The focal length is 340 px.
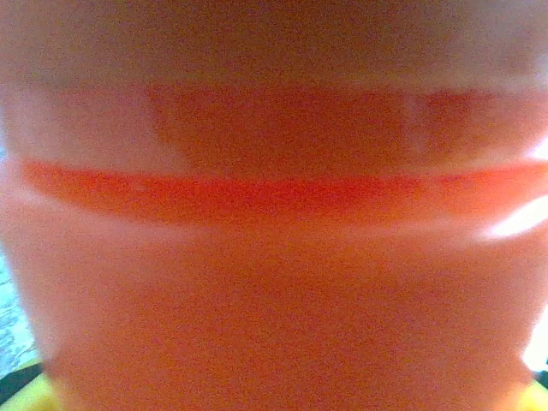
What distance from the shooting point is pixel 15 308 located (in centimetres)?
35.0

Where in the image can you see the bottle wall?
(274, 257)
